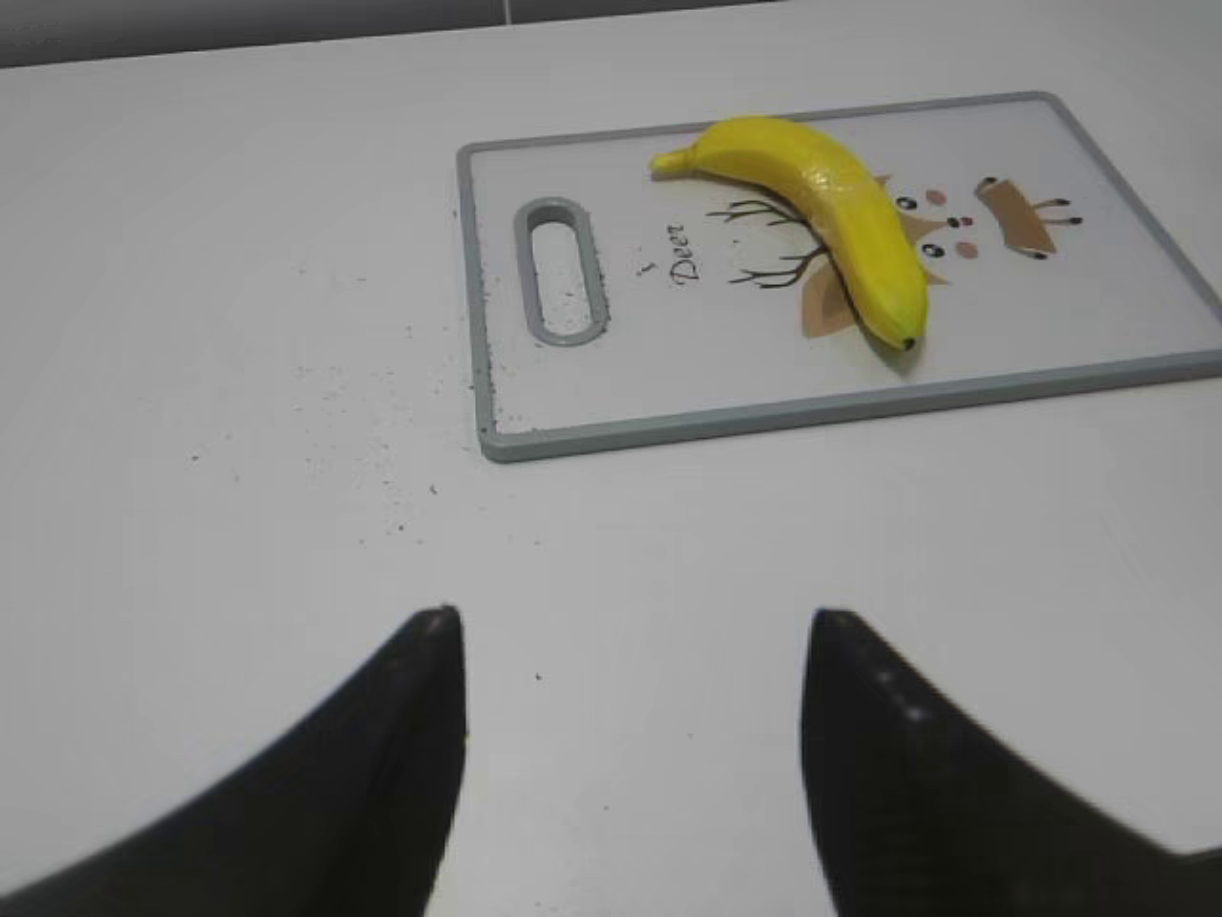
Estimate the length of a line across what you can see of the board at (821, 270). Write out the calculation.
Physical size ~ 35.4 cm
Endpoints: (468, 305), (1169, 237)
Size in the image = sqrt((1169 - 468)**2 + (305 - 237)**2) = 704 px
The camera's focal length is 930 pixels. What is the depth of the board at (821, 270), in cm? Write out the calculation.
Distance from the camera = focal length * physical size / size in the image = 930 * 35.4 / 704 = 46.8 cm
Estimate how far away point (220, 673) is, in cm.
35.1
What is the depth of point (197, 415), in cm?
42.9
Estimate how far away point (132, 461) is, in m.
0.414
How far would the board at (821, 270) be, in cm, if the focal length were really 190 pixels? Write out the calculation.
Distance from the camera = focal length * physical size / size in the image = 190 * 35.4 / 704 = 9.6 cm
